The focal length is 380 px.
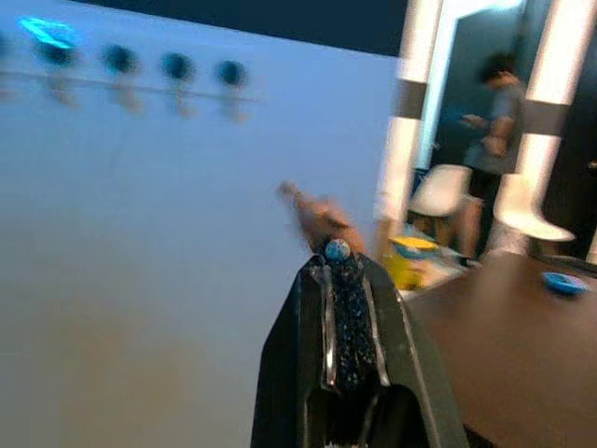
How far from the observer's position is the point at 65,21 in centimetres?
28.3

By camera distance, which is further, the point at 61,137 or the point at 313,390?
the point at 61,137

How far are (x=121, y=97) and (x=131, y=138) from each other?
0.033 m

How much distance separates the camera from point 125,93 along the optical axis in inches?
12.09

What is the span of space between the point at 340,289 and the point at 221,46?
0.295 meters

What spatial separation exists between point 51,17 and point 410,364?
1.113ft

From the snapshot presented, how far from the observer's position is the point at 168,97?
0.318 m

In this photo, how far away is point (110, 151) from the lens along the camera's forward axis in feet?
1.033

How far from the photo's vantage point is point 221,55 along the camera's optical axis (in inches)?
12.64

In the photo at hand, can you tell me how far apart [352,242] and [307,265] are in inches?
0.53

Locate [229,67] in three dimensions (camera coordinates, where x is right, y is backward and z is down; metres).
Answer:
(-0.059, -0.325, -0.130)

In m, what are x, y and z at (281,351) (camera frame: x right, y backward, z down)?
(-0.003, -0.072, 0.025)

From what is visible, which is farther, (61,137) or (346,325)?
(61,137)

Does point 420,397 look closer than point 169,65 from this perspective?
Yes

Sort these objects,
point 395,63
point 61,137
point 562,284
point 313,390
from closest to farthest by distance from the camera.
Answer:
point 313,390 → point 61,137 → point 395,63 → point 562,284

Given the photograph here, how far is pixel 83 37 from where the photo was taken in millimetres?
289

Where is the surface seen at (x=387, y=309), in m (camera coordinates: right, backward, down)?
(0.019, -0.080, 0.019)

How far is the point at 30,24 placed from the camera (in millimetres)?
277

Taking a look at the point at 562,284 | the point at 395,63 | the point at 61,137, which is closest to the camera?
the point at 61,137

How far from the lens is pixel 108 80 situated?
0.301 meters

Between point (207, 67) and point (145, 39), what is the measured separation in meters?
0.051

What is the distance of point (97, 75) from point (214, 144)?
103 millimetres

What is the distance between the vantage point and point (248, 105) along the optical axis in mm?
338
